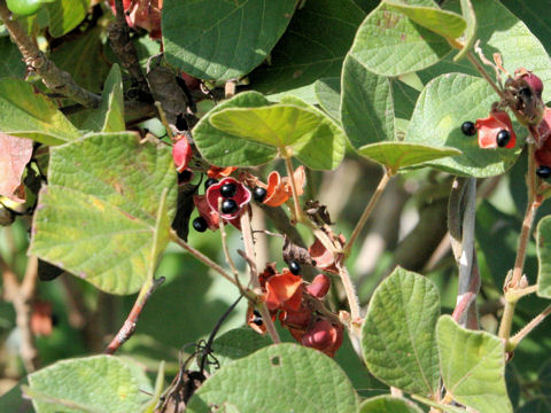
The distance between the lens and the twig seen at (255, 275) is 361 mm.
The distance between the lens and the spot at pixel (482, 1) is 422 mm.
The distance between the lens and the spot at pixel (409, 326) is 350 mm.
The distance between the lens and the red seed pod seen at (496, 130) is 360 mm.
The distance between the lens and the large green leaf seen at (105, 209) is 339 mm.
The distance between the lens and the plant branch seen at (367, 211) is 360 mm.
